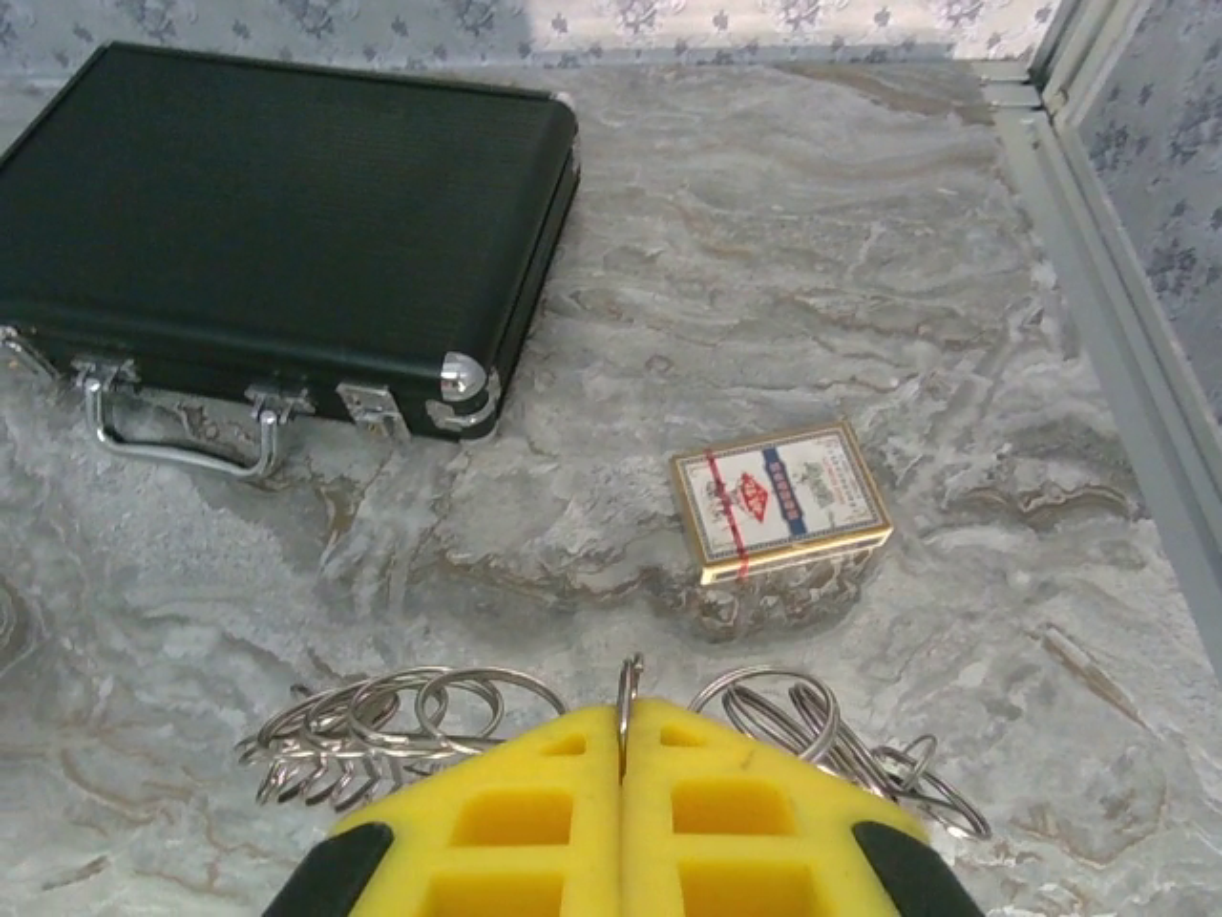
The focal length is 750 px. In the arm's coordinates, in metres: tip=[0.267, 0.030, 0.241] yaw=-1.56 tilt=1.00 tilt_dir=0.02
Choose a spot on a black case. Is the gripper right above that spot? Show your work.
Black case: pixel (268, 230)
Where the gripper would land: (638, 865)
Error right in the picture ≈ -0.172 m
Error up in the picture ≈ 0.273 m
Picture right, in the arm's axes = (cos(yaw), sin(yaw)) = (cos(-1.56), sin(-1.56)) = (0.011, -1.000)
Picture up, in the arm's axes = (-sin(yaw), cos(yaw)) = (1.000, 0.011)
Move = error right × picture right + error up × picture up = -0.172 × (0.011, -1.000) + 0.273 × (1.000, 0.011) = (0.271, 0.175) m
Target = tip + move = (0.267, 0.030) + (0.271, 0.175) = (0.538, 0.205) m
Distance to move = √(0.271² + 0.175²) = 0.323 m
Lined up (within 0.02 m)? 0.323 ≥ 0.02, so no
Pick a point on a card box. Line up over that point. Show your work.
Card box: pixel (779, 499)
Where the gripper would land: (638, 865)
Error right in the picture ≈ 0.070 m
Error up in the picture ≈ 0.144 m
Picture right, in the arm's axes = (cos(yaw), sin(yaw)) = (cos(-1.56), sin(-1.56)) = (0.011, -1.000)
Picture up, in the arm's axes = (-sin(yaw), cos(yaw)) = (1.000, 0.011)
Move = error right × picture right + error up × picture up = 0.070 × (0.011, -1.000) + 0.144 × (1.000, 0.011) = (0.145, -0.068) m
Target = tip + move = (0.267, 0.030) + (0.145, -0.068) = (0.412, -0.038) m
Distance to move = √(0.145² + (-0.068)²) = 0.160 m
Already lined up (within 0.02 m)? 0.160 ≥ 0.02, so no
